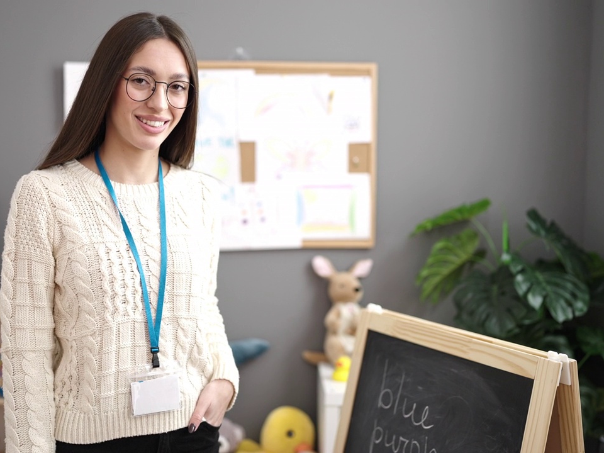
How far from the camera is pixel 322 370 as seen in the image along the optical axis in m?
2.53

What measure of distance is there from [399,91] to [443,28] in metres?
0.32

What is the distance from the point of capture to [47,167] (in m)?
1.25

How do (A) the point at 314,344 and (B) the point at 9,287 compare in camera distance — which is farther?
(A) the point at 314,344

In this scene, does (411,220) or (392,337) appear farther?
(411,220)

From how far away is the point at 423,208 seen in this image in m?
2.66

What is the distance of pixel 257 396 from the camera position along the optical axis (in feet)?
8.70

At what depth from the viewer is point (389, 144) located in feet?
8.65

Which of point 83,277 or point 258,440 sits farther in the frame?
point 258,440

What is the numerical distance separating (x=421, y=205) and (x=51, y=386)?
1.82 m

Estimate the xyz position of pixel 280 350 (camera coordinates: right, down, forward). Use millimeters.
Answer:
(-92, 526, 2651)

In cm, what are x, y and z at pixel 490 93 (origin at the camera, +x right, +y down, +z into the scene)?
(79, -56, 265)

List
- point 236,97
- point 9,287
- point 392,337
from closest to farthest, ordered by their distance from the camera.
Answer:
1. point 9,287
2. point 392,337
3. point 236,97

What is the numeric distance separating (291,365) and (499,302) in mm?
901

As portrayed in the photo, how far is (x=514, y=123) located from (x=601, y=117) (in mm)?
335

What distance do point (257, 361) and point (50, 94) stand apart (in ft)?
4.54

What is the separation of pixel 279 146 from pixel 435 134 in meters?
0.67

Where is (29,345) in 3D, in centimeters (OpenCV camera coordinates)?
(-51, 22, 115)

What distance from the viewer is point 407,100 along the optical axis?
2.63 metres

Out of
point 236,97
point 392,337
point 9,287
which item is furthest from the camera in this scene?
point 236,97

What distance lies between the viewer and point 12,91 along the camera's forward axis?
2455mm

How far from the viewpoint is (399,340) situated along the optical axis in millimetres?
1582

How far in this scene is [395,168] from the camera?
104 inches
